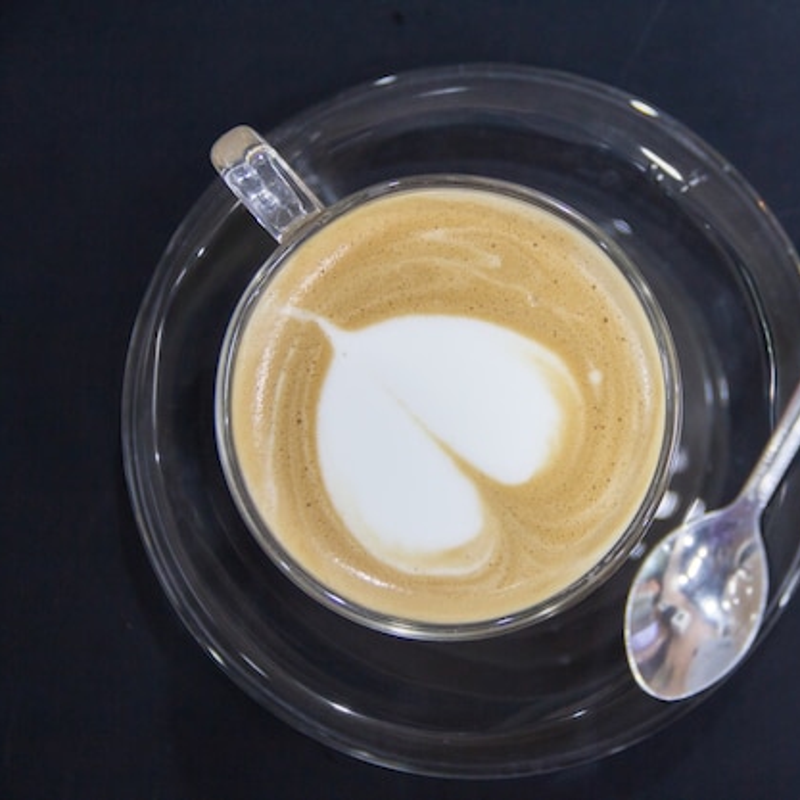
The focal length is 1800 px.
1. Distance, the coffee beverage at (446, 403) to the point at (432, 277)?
1.0 inches.
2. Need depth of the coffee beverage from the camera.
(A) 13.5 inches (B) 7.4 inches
A
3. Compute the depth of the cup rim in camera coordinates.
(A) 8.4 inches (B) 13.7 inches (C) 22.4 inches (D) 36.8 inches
B
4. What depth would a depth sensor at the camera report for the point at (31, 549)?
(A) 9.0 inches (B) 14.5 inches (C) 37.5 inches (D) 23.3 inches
B
